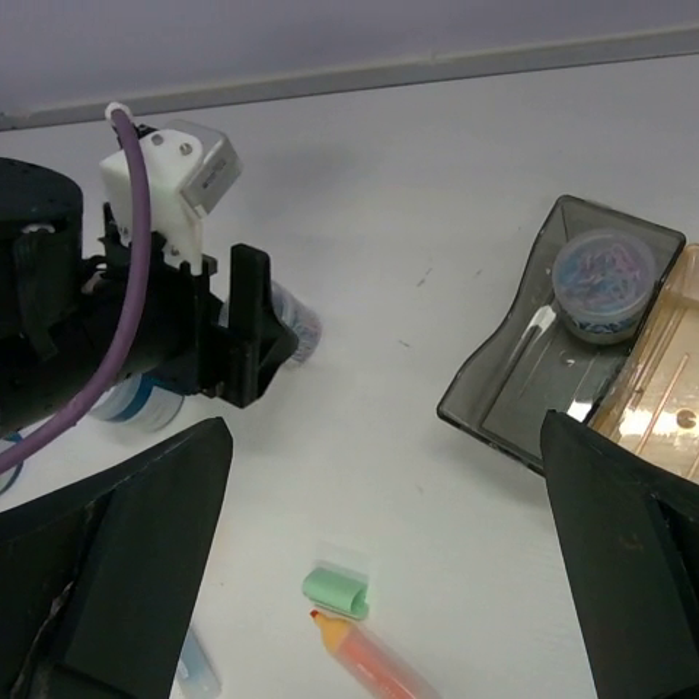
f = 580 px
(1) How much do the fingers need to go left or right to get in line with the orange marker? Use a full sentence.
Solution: The side offset from the fingertips to the orange marker works out to 24 mm to the left.
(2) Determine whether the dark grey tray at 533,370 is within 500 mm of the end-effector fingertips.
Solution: yep
